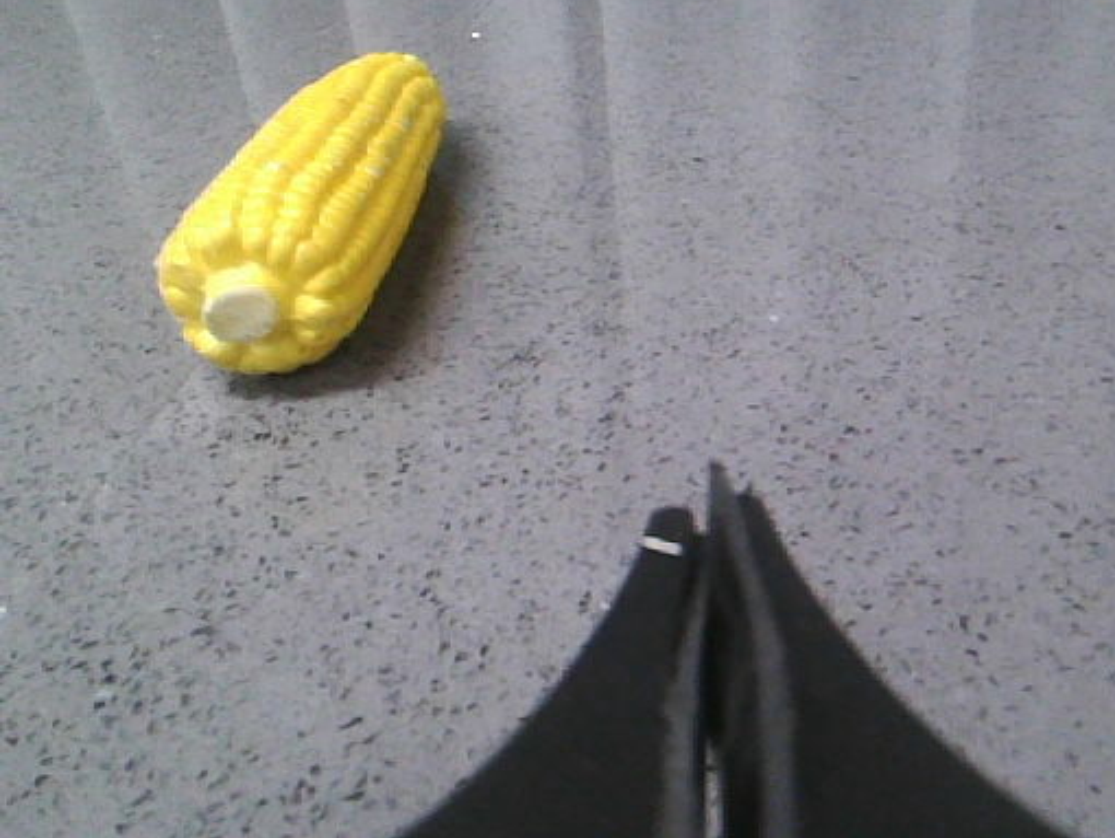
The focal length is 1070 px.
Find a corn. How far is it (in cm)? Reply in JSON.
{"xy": [302, 217], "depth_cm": 25.7}
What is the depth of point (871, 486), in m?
0.232
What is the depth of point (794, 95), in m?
0.445
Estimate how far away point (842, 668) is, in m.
0.081
